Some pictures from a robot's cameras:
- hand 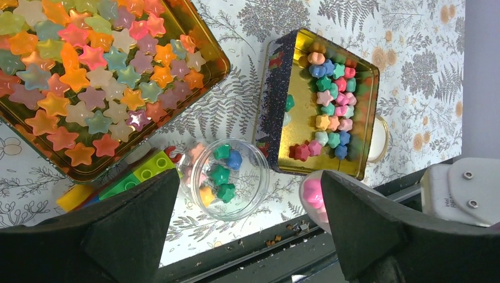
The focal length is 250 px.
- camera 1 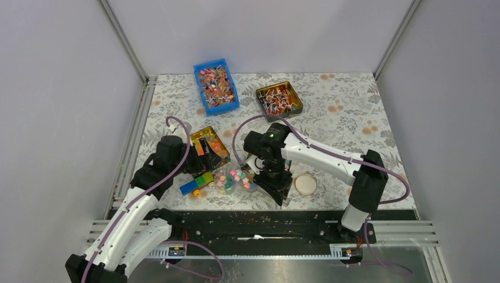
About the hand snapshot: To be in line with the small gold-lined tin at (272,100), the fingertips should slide 28 mm right.
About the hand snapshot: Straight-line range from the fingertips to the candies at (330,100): 262 mm.
